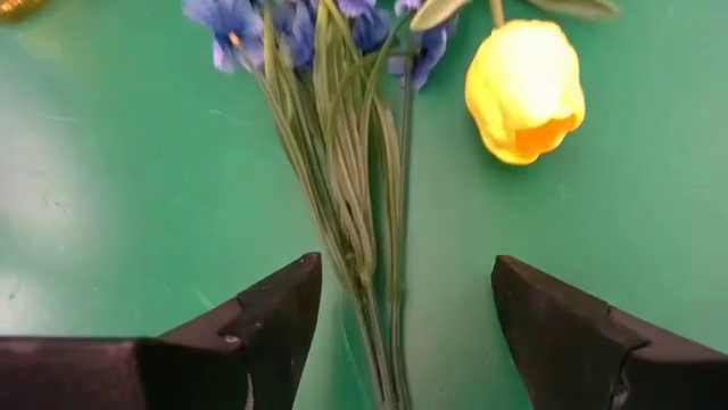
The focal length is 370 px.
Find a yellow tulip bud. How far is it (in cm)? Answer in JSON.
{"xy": [523, 88], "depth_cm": 11.1}
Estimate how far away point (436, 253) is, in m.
0.126
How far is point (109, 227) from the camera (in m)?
0.164
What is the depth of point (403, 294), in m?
0.121
